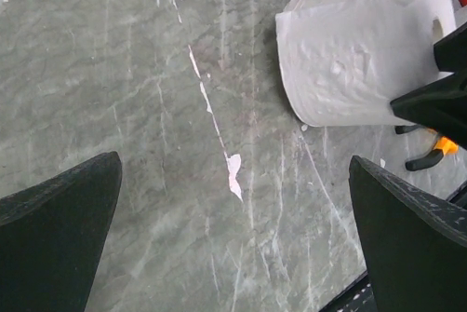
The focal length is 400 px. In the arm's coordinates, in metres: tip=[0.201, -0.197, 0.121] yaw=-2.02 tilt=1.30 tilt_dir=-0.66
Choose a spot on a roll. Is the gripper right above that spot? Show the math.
Roll: at (361, 27)
Where the gripper would land: (120, 195)
Offset right in the image ≈ 0.110 m
Offset up in the image ≈ 0.108 m
Image right, in the arm's axes = (cos(yaw), sin(yaw)) = (cos(-2.02), sin(-2.02)) = (-0.434, -0.901)
Image up, in the arm's axes = (-sin(yaw), cos(yaw)) = (0.901, -0.434)
Move = offset right · image right + offset up · image up = 0.110 · (-0.434, -0.901) + 0.108 · (0.901, -0.434) = (0.050, -0.146) m
Target = tip + move = (0.201, -0.197) + (0.050, -0.146) = (0.251, -0.343) m
Distance to move = √(0.050² + (-0.146)²) = 0.154 m
Lined up (within 0.02 m)? 0.154 ≥ 0.02, so no
